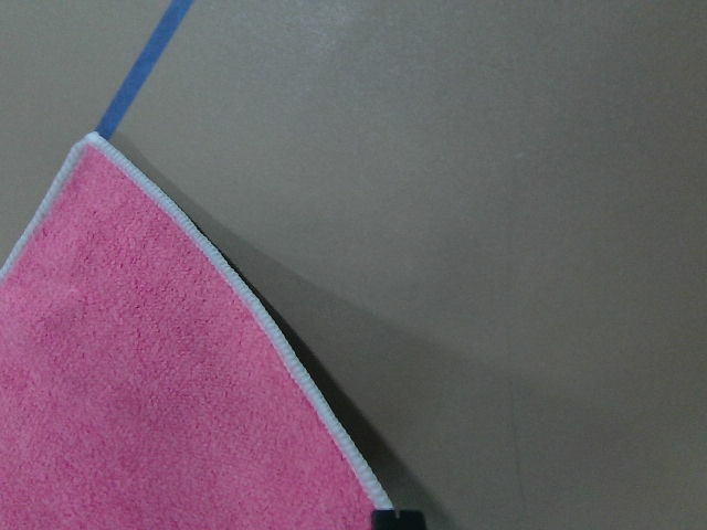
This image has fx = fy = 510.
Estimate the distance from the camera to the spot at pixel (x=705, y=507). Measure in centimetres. 17.2 cm
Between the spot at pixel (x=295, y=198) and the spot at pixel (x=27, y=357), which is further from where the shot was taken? The spot at pixel (x=27, y=357)
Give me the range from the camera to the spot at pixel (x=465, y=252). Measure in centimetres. 19.5 cm
